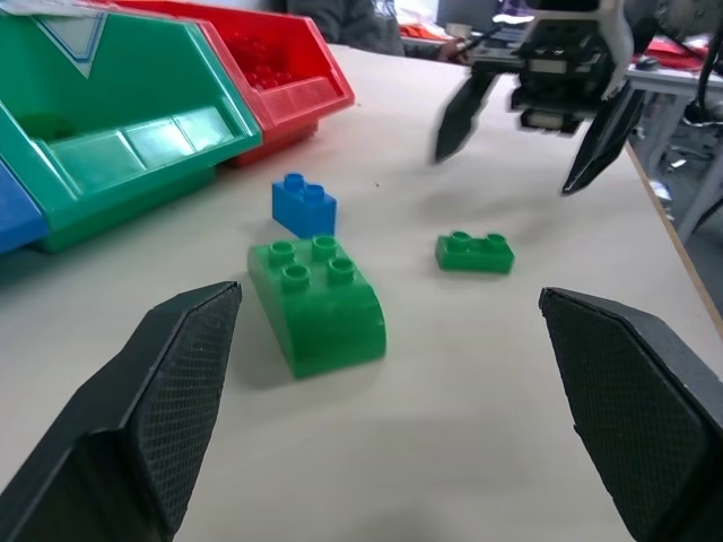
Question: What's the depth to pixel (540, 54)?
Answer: 263 mm.

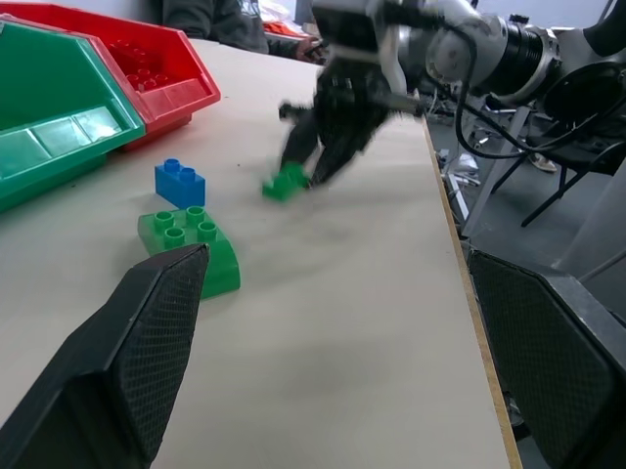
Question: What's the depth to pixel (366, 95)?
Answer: 251 mm.

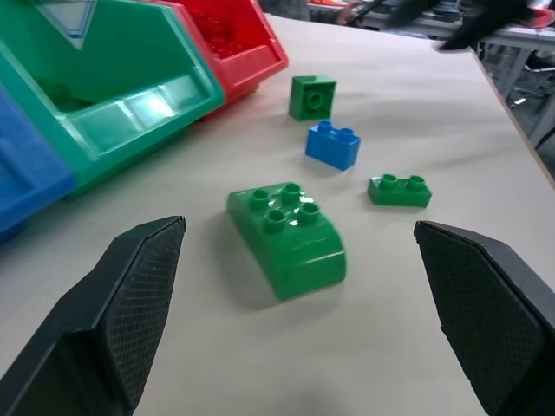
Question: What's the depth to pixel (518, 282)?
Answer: 64 mm.

